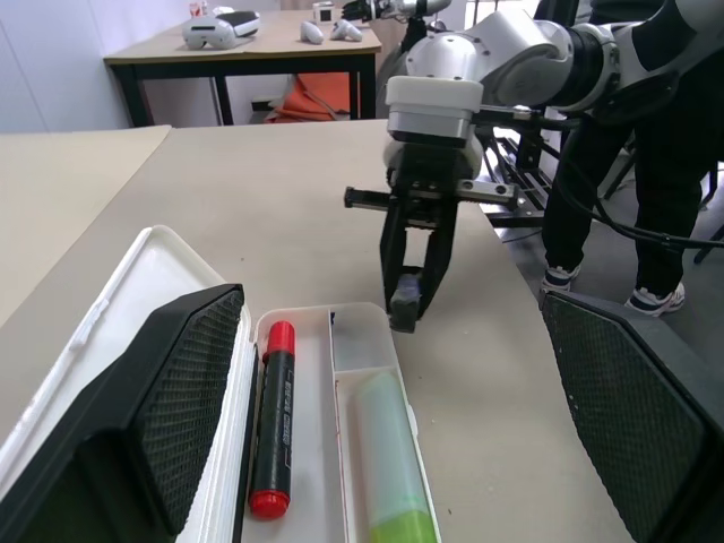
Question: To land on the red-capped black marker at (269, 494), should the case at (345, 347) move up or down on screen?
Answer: Down

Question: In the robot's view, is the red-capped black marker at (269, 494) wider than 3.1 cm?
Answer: No

